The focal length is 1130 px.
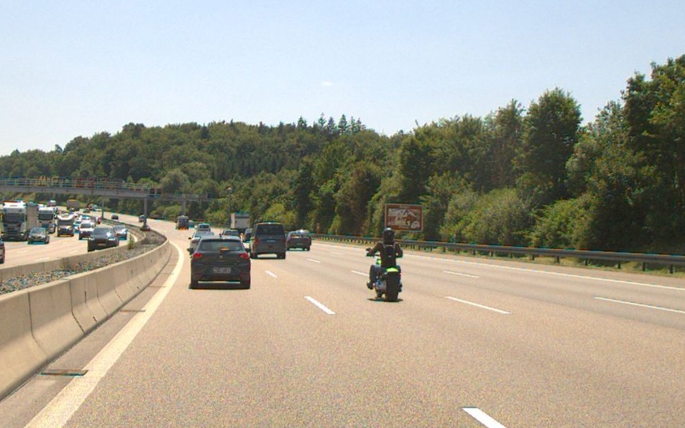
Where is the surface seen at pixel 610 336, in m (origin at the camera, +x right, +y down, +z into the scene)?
(3.98, 1.74, 17.20)

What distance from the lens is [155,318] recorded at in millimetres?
19686

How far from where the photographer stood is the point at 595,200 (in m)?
67.2

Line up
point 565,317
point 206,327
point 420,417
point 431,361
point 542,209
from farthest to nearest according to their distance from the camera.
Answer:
point 542,209, point 565,317, point 206,327, point 431,361, point 420,417

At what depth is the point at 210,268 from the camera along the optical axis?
29728mm

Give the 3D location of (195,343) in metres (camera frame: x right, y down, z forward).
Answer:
(-2.03, 1.71, 15.46)

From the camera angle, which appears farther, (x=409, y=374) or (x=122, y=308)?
(x=122, y=308)

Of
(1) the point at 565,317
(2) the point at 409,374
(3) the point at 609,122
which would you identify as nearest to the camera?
(2) the point at 409,374

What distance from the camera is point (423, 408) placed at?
10.0 m

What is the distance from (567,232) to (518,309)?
4979 centimetres

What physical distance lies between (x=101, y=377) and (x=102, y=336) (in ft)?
15.1

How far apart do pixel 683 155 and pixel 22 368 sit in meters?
58.1

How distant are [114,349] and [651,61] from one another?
54928mm

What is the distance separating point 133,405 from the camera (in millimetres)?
9842

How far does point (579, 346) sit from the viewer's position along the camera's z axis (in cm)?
1568

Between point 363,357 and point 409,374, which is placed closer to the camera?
point 409,374

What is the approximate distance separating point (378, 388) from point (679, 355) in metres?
5.12

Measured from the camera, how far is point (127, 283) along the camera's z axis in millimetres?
25799

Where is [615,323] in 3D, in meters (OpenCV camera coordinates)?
(4.62, 1.78, 19.61)

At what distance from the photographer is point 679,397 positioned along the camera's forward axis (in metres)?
11.0

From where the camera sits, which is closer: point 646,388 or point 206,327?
point 646,388

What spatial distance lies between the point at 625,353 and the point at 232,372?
538 centimetres

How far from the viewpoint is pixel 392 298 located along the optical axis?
25688mm
